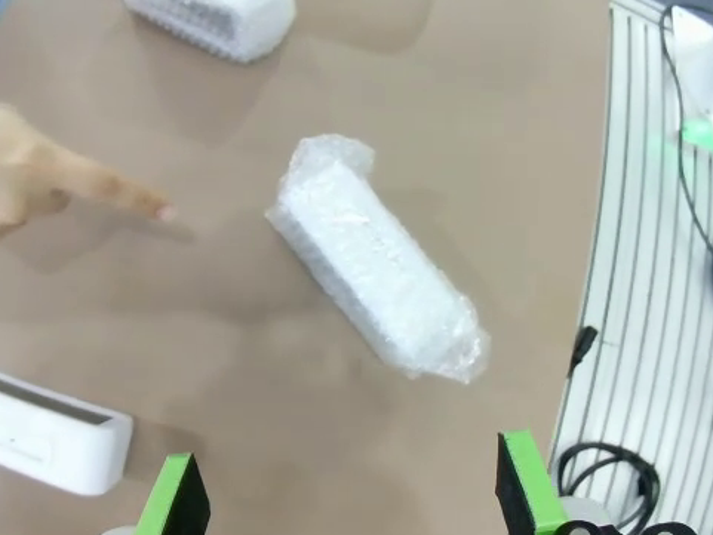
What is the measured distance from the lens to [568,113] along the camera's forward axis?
18.13 inches

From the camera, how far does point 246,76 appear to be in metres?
0.426

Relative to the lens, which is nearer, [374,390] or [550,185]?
[374,390]

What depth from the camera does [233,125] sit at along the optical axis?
0.418m

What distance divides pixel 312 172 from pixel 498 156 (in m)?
0.185

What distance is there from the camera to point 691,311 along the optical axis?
595mm

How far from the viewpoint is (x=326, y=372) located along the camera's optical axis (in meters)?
0.397

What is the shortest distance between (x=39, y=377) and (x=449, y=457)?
0.331 m

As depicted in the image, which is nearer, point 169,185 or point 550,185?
point 169,185

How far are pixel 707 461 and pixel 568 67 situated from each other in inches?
20.55

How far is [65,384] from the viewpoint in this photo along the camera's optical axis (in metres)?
0.369

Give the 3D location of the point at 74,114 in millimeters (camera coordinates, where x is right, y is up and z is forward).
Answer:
(-237, 133, 403)

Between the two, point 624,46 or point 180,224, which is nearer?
point 180,224

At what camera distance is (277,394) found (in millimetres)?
390

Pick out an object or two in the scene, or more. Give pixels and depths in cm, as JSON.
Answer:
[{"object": "bare white clock", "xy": [39, 433], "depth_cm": 29.5}]

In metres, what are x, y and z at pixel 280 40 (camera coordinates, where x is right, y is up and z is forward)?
(-0.062, 0.191, 0.423)

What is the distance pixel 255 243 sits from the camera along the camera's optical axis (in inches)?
15.96

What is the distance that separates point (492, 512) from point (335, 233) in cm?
25.8
